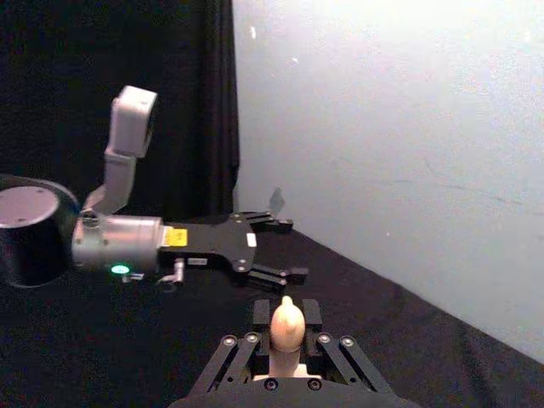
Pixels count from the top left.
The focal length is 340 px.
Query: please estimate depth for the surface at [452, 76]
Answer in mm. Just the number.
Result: 434
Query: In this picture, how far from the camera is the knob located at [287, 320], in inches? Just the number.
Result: 5.6
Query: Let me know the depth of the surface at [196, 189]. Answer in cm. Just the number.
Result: 100.7
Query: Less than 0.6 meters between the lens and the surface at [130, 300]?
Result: yes
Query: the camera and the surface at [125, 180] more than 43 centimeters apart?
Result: no
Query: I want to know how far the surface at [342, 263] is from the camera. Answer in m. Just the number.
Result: 0.612
